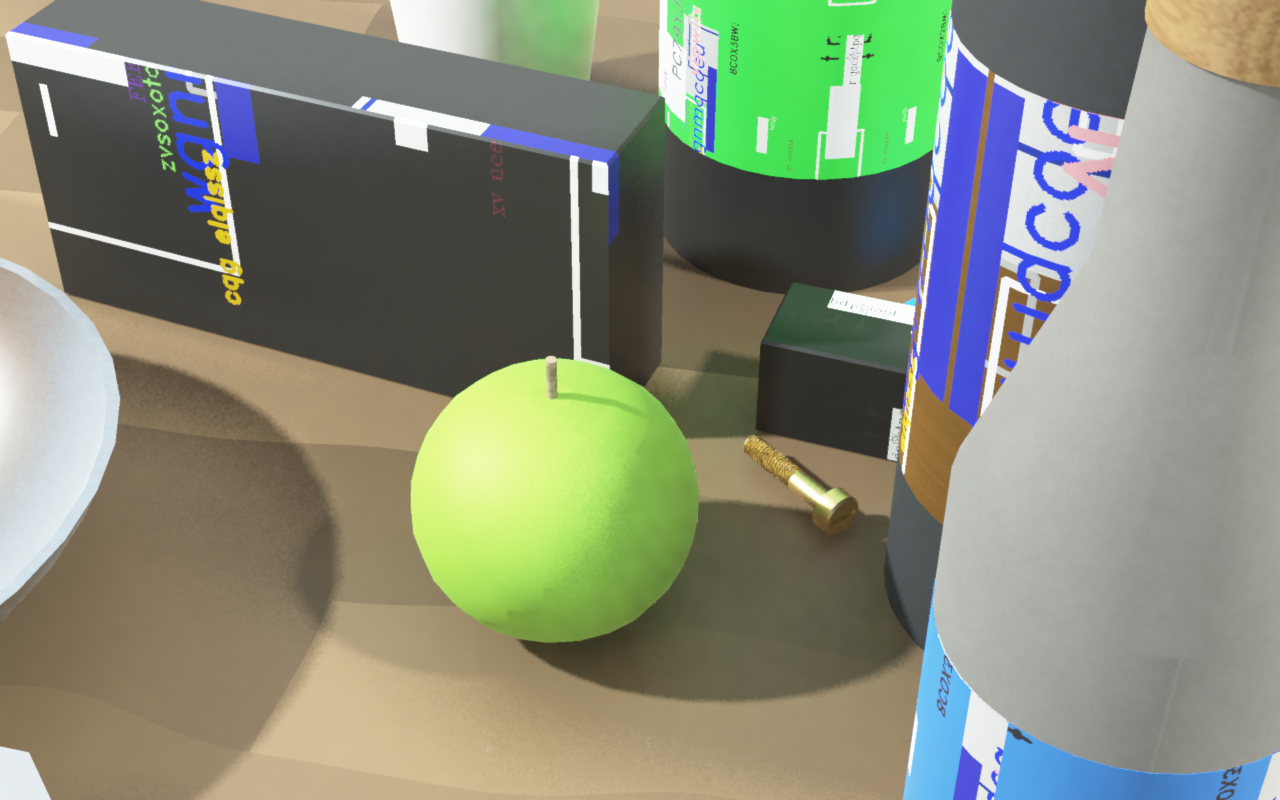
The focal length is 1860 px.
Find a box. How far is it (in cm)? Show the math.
Location: (345, 191)
Opposite edges: (29, 137), (662, 268)
Span in the image = √((662 − 29)² + (268 − 137)²) = 646 px
True span ≈ 17.9 cm
Depth = focal length × true span / span in the image = 1860 × 17.9 / 646 = 51.5 cm
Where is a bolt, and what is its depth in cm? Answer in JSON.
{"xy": [824, 502], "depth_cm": 46.0}
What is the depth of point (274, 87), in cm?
47.0
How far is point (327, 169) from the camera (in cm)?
47.7
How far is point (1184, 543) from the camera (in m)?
0.239
